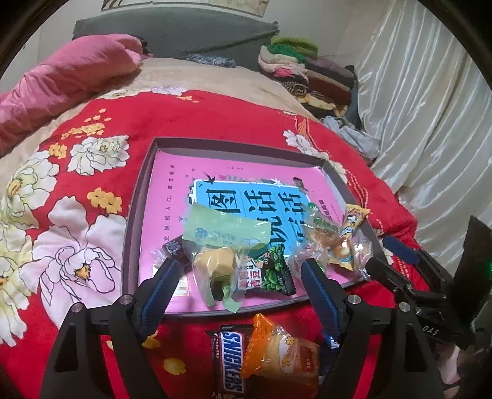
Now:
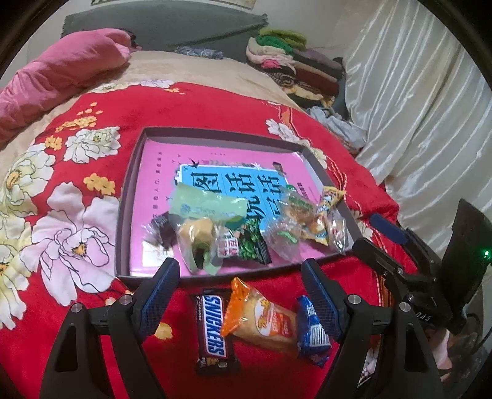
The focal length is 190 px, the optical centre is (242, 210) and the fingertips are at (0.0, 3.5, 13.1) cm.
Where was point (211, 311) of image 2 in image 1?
[229, 349]
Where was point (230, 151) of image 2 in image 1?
[248, 165]
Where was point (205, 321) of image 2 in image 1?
[223, 359]
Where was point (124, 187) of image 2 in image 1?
[132, 204]
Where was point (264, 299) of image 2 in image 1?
[289, 336]
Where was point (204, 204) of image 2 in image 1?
[222, 227]
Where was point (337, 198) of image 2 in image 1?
[361, 218]
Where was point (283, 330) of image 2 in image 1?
[306, 365]
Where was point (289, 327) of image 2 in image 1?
[311, 360]
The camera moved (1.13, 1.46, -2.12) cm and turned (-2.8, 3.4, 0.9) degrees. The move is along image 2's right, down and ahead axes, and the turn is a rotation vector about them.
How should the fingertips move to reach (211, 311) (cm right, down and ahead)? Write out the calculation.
Same point in image 1: (229, 349)
Lens distortion: too large to triangulate
Depth ≈ 13.9 cm
Right of the camera ≈ -2.6 cm
Down from the camera ≈ 8.3 cm
From the fingertips = (right, down, depth) - fingertips = (-2.6, 8.3, 13.9) - (0.0, 3.5, 13.1) = (-2.6, 4.8, 0.8) cm
Would closing now pinch that exact spot? no
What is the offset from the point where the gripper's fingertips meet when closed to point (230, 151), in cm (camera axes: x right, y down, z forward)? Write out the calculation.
Same point in image 1: (248, 165)
Lens distortion: small
Corrected for the turn = (248, 165) rotated by (2.8, -3.4, -0.9) degrees = (236, 155)
Shift in x = 236 - 230 = 6 px, too small to triangulate
Depth ≈ 30.5 cm
Right of the camera ≈ -2.0 cm
Down from the camera ≈ -9.7 cm
From the fingertips = (right, down, depth) - fingertips = (-2.0, -9.7, 30.5) - (0.0, 3.5, 13.1) = (-2.0, -13.2, 17.4) cm
Would closing now pinch that exact spot? no
